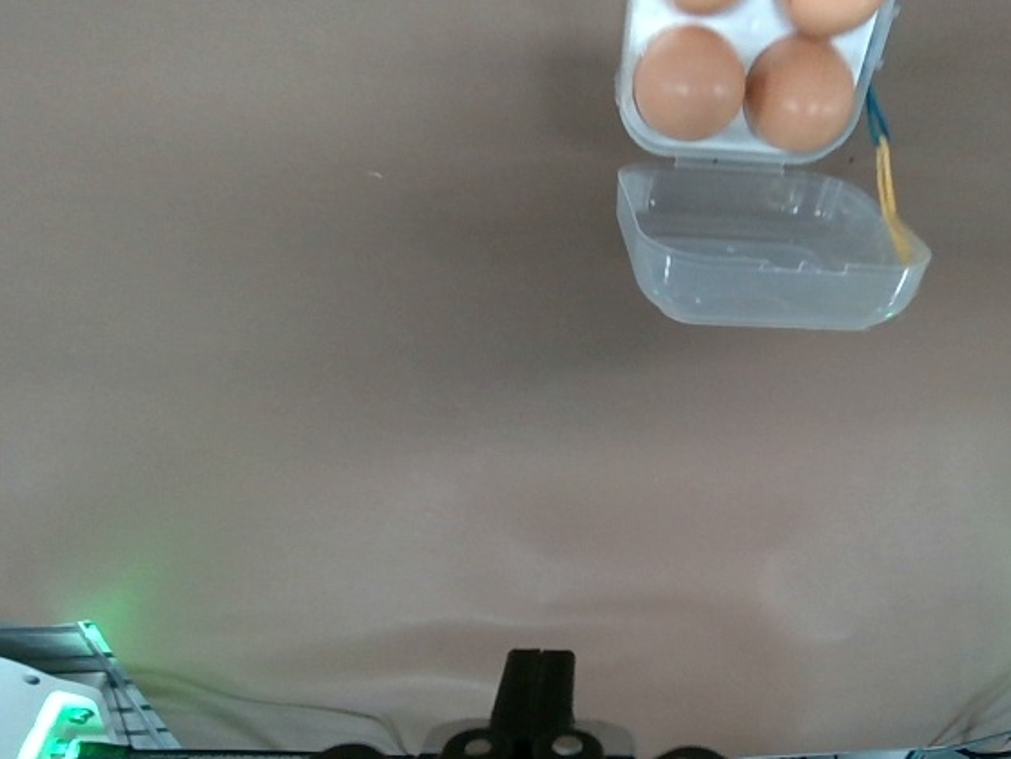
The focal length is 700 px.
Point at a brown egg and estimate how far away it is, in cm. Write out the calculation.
Location: (689, 75)
Opposite edges: (635, 83), (743, 83)
Size in the image = 743 - 635 = 108 px
True size ~ 4.2 cm
Distance = focal length * true size / size in the image = 700 * 4.2 / 108 = 27.2 cm
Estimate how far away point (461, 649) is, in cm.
58.6
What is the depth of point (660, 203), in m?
0.329
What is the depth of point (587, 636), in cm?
58.8
